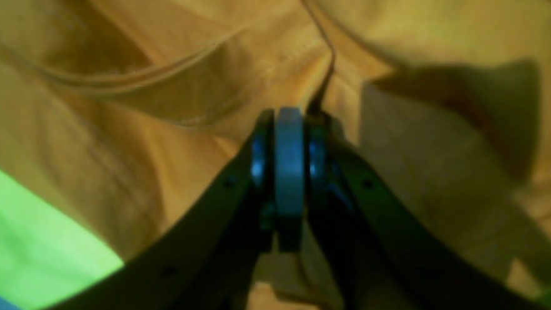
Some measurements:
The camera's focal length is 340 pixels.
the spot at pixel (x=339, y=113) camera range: 0.127 m
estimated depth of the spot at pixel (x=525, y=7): 0.110 m
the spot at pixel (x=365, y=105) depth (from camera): 0.124 m
